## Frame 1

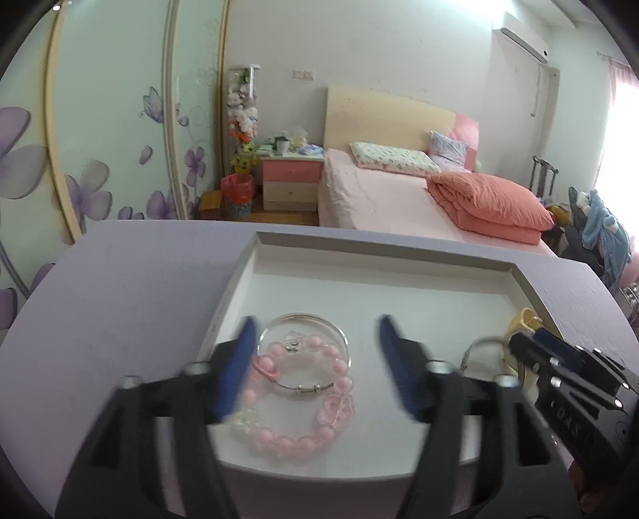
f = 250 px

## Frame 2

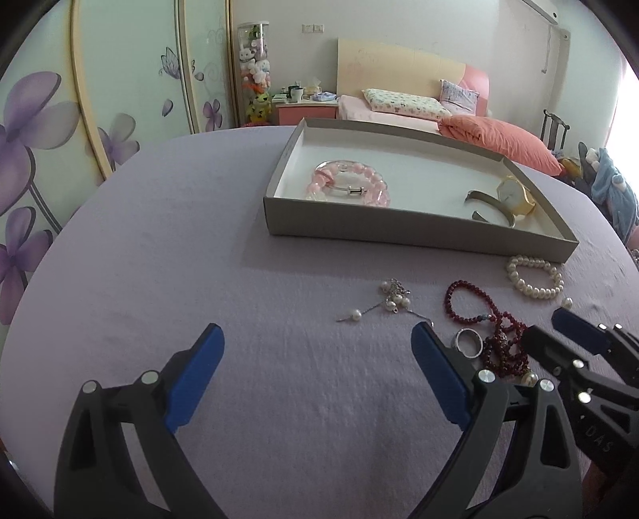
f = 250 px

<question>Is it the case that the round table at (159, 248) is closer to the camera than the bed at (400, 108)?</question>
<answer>yep</answer>
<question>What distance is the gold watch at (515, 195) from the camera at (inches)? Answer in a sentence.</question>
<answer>Its depth is about 8.1 inches.</answer>
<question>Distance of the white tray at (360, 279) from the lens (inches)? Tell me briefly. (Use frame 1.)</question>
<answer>About 9.7 inches.</answer>
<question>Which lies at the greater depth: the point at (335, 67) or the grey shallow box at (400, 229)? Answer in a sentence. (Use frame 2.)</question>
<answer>I think the point at (335, 67).</answer>
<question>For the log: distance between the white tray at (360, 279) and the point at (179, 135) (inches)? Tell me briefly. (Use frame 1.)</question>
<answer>Around 56.3 inches, point to point.</answer>
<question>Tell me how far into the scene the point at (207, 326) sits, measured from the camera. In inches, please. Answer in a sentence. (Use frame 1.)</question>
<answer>It's roughly 7.4 inches from the lens.</answer>
